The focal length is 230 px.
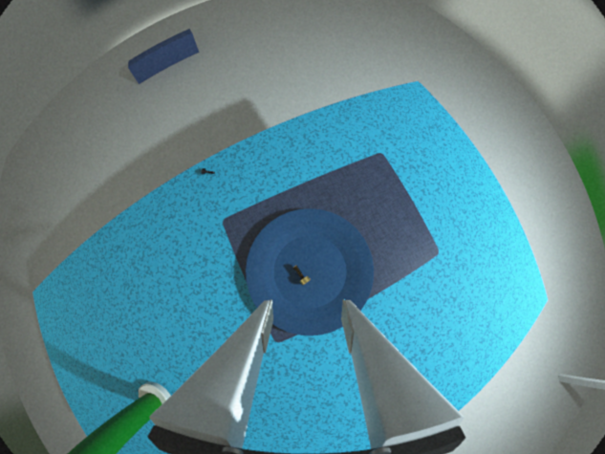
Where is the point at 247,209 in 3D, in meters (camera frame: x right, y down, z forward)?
(-0.113, -0.035, 0.458)

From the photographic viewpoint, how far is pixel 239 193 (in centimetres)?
46.7

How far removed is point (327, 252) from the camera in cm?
43.5

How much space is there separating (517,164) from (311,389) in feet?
8.496

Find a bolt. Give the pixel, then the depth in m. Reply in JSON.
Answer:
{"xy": [301, 275], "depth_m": 0.409}

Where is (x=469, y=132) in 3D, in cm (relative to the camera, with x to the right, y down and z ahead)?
(150.7, -85.1, 155.1)

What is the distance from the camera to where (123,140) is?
1.459 meters

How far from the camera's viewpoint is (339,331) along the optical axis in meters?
0.402

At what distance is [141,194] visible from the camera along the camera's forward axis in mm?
1334

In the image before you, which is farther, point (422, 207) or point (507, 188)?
point (507, 188)

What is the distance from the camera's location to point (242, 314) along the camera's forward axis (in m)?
0.406

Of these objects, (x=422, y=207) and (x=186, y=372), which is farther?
(x=422, y=207)

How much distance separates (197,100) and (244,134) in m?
0.620

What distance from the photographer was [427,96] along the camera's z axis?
0.568 m

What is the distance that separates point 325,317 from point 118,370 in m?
0.525

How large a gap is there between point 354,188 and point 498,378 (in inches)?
77.85

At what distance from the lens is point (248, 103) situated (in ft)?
5.029

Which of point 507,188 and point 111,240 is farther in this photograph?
point 507,188

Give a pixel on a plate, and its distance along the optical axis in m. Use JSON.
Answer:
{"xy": [318, 259], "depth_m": 0.431}
